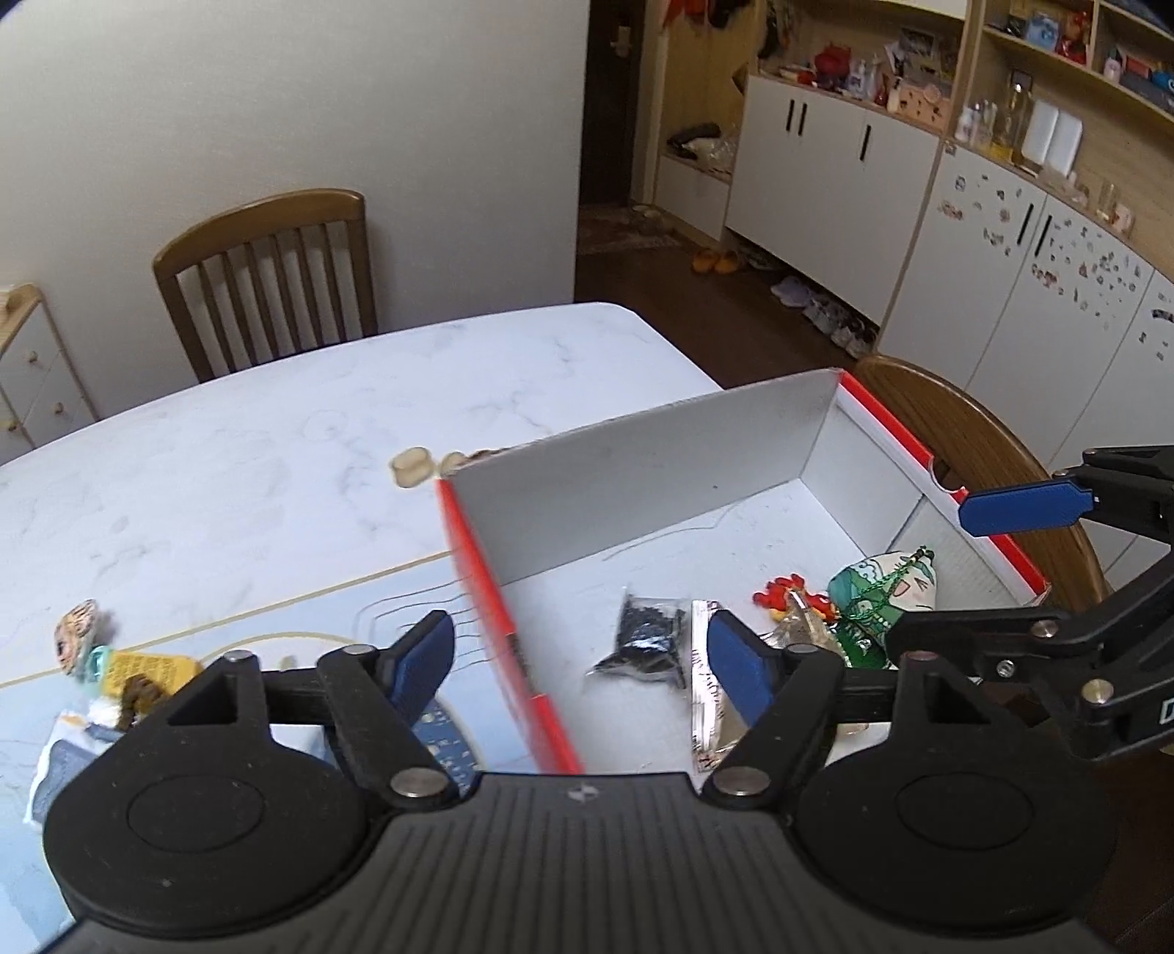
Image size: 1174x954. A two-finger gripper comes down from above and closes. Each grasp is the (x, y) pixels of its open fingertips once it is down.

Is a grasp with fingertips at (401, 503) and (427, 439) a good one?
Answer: Yes

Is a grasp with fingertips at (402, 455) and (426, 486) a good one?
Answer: Yes

